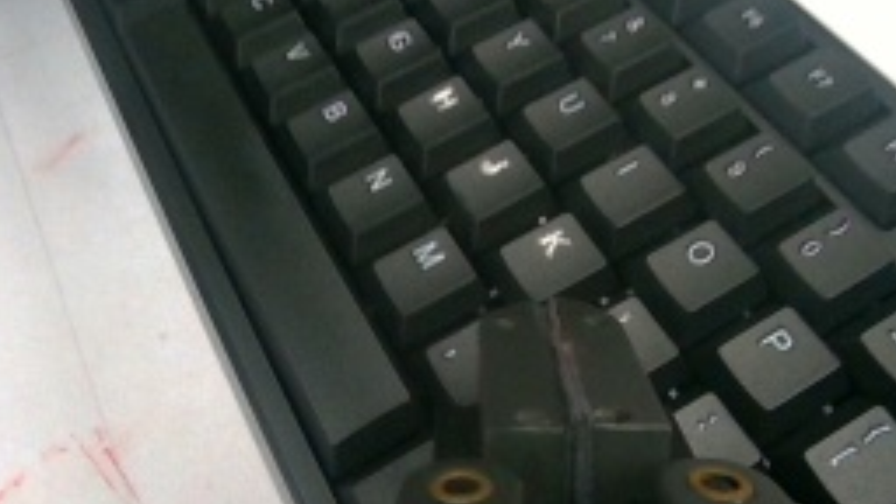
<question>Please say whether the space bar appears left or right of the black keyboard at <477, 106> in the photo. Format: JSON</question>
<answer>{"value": "left"}</answer>
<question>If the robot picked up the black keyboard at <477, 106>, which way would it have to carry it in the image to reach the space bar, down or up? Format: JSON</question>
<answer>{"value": "down"}</answer>
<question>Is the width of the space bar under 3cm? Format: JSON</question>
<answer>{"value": true}</answer>
